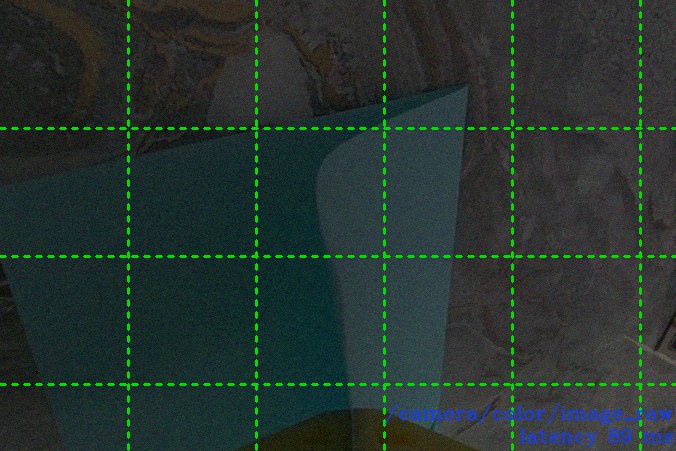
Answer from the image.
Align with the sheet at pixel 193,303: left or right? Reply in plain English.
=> To bring the tool in line with the sheet at pixel 193,303, nudge it left.
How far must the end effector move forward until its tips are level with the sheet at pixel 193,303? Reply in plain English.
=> The forward offset of the sheet at pixel 193,303 from the gripper's fingertips along the approach axis is 14 mm.
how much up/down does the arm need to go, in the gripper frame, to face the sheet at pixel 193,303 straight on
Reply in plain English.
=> Aligning the fingers with the sheet at pixel 193,303, as seen in the wrist camera, takes a vertical move of 18 mm up.
